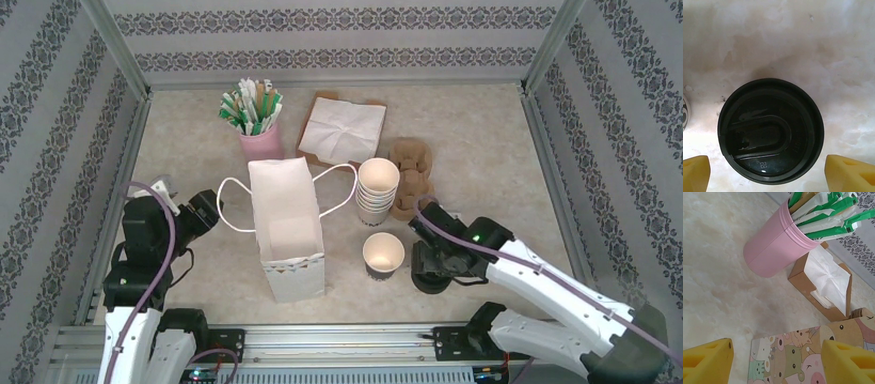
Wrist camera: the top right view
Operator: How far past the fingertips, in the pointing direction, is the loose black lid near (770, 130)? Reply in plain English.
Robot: Still 0.044 m.
